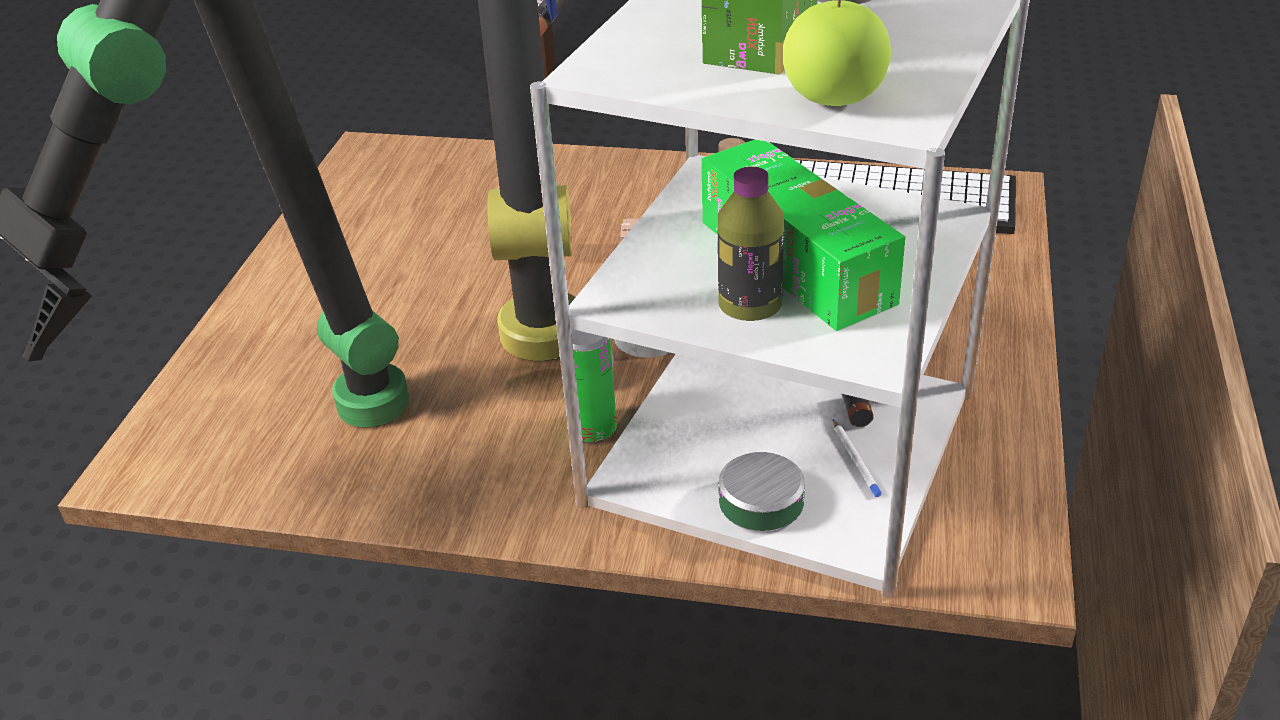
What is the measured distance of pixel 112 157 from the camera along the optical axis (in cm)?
335.0

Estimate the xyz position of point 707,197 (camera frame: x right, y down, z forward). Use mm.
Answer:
(66, -158, 1266)

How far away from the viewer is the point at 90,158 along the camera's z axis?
108.3 centimetres

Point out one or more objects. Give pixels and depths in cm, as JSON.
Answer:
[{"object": "can", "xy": [761, 491], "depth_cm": 127.0}]

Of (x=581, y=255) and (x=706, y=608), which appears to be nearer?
(x=581, y=255)

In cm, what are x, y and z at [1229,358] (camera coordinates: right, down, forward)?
(58.2, -0.1, 128.4)

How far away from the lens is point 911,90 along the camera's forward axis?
3.305ft

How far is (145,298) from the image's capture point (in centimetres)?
284.2

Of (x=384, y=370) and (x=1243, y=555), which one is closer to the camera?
(x=1243, y=555)

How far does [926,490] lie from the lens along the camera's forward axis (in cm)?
131.3

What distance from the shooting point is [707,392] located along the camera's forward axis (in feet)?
4.742

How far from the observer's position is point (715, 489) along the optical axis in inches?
52.15

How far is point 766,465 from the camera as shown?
1298mm

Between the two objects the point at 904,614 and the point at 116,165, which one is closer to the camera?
the point at 904,614

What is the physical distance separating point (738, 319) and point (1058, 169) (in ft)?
7.074

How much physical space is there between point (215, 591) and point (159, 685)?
19.3 centimetres

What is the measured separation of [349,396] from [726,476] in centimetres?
44.0

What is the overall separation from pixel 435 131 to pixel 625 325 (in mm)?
2336
